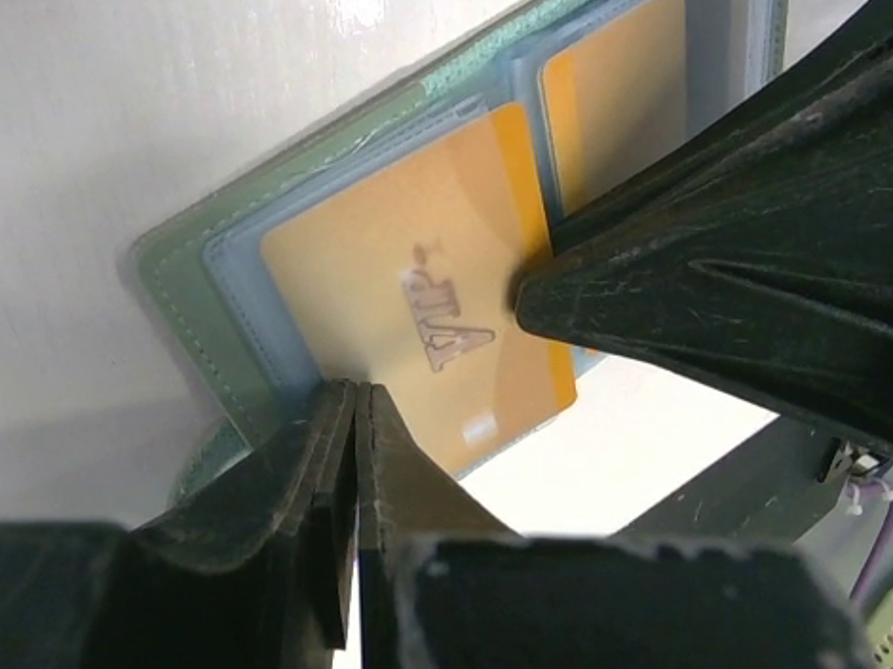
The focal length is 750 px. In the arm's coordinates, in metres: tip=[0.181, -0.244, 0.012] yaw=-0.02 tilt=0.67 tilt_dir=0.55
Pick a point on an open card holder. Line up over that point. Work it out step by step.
Open card holder: pixel (187, 293)
Going straight down, the gripper lands at: (336, 375)
Error right in the image ≈ -0.030 m
Error up in the image ≈ 0.030 m
Image right, in the arm's axes = (cos(yaw), sin(yaw)) = (cos(-0.02), sin(-0.02)) = (1.000, -0.020)
Image up, in the arm's axes = (-sin(yaw), cos(yaw)) = (0.020, 1.000)
Move = error right · image right + error up · image up = -0.030 · (1.000, -0.020) + 0.030 · (0.020, 1.000) = (-0.029, 0.031) m
Target = tip + move = (0.181, -0.244) + (-0.029, 0.031) = (0.152, -0.213) m
Length of the move = √((-0.029)² + 0.031²) = 0.042 m
Lined up before the move (within 0.02 m)? 0.042 ≥ 0.02, so no
